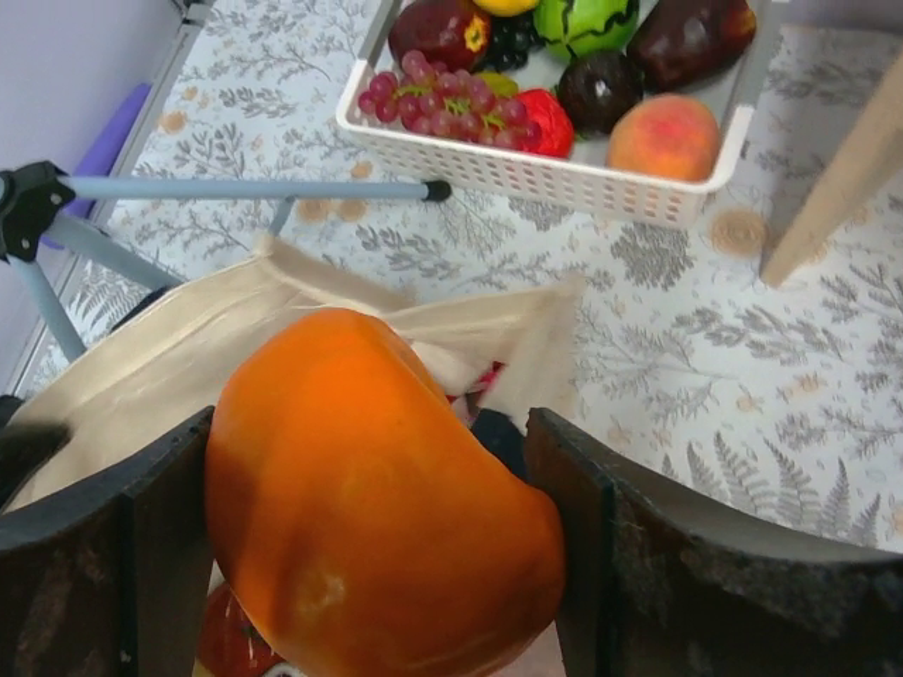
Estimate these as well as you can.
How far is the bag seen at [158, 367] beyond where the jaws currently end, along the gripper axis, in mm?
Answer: 111 millimetres.
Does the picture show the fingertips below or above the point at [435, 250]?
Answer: Below.
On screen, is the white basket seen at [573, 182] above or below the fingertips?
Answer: Above.
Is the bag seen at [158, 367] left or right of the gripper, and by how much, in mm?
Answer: Left: 115 millimetres.
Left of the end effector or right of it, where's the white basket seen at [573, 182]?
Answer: Right.
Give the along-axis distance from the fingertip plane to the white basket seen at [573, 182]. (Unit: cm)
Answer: 29.2 centimetres.
